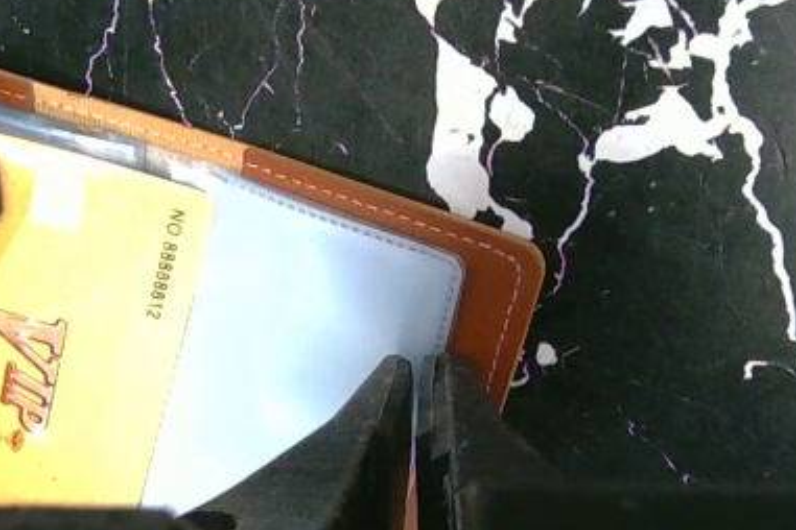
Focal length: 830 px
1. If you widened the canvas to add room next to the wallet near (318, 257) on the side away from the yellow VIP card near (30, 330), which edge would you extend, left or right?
right
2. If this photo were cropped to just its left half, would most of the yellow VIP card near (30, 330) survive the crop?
yes
